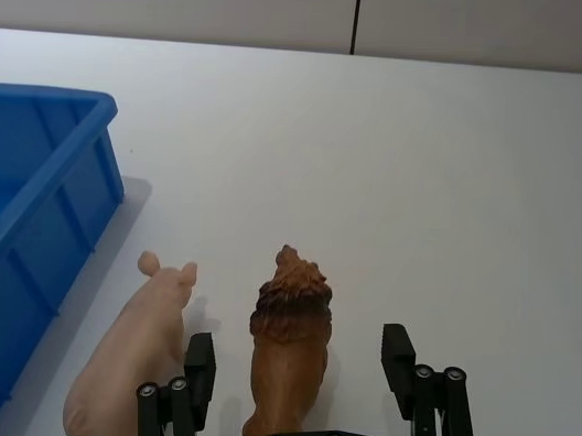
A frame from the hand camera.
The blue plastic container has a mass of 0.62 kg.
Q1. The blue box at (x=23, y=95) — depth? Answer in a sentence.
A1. The camera is separated from the blue box at (x=23, y=95) by 0.267 metres.

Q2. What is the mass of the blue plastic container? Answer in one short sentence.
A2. The blue plastic container has a mass of 0.62 kg.

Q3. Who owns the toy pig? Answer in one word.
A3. Unknown

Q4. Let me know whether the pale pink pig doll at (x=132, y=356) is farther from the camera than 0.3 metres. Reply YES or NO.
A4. NO.

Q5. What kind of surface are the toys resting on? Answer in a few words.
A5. A plain white surface.

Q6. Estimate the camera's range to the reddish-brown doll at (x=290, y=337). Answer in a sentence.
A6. The range from the camera to the reddish-brown doll at (x=290, y=337) is 0.160 metres.

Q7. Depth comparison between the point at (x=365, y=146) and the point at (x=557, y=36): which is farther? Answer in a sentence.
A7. Of the pair the point at (x=365, y=146) and the point at (x=557, y=36), the one farther out is the point at (x=557, y=36).

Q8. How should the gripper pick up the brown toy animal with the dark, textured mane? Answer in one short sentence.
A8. Close the fingers gently around the sides of its body and lift it straight up.

